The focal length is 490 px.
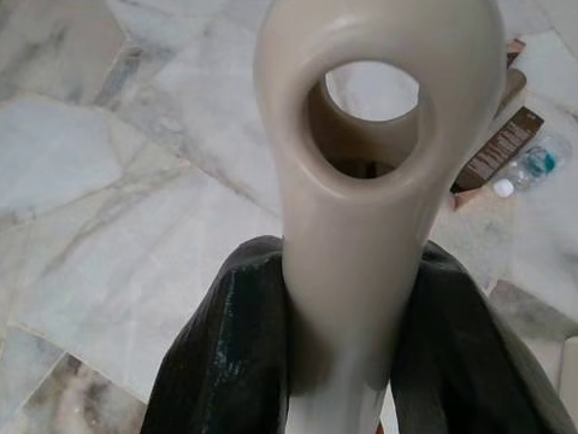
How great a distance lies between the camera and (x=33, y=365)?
0.778 m

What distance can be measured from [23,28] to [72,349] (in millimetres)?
744

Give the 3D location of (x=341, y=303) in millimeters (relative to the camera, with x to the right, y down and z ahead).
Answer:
(7, 12, 68)

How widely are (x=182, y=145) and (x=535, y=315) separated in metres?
0.648

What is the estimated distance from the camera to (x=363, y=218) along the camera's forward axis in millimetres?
60

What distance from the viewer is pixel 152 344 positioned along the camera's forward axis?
2.495ft

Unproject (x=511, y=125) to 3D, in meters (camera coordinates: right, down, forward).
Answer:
(0.352, -0.144, 0.765)

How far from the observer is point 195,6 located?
103.6 cm

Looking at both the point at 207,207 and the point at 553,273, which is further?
the point at 207,207

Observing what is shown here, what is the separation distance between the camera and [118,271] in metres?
0.820

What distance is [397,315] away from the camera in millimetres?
73

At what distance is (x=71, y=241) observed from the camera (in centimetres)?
85.8

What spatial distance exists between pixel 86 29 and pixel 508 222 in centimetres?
93.3

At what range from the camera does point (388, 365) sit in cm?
8.3

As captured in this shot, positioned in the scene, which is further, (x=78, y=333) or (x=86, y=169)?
(x=86, y=169)

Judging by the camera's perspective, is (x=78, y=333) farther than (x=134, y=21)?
No

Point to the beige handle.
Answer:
[373, 177]

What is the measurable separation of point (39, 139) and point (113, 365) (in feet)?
1.584
